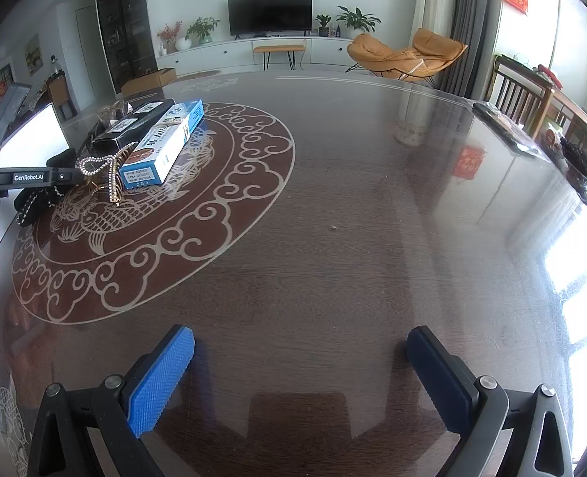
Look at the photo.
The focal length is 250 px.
distance camera the point at (276,390)
Answer:
10.1 centimeters
distance camera the point at (469,140)
Answer:
27.4 centimeters
Tell me the distance from the viewpoint to the point at (94,321).
Answer:
12.0 centimeters
The point at (281,126) and the point at (240,94): how much farther off is the second one?
Answer:
7.9 centimeters
What depth does the camera see the point at (202,177) at?
Answer:
20.3 centimeters
Quick one: depth of the point at (472,252)?
Answer:
14.9 centimeters
Next, the distance between the point at (472,252) and the point at (276,390).
Answer:
15.8 centimeters
